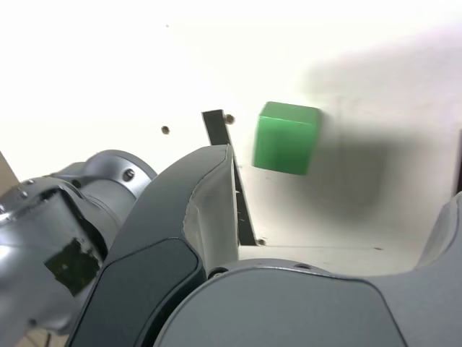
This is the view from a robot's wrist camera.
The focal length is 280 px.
### With zero at the image's left edge, would a horizontal ruler reading at the thin black strip seen at 214,118 exceed one at the green cube seen at 287,128?
No

### Told to pick the object farther right in the photo, which should the robot choose: the thin black strip seen at 214,118 or the green cube seen at 287,128?
The green cube

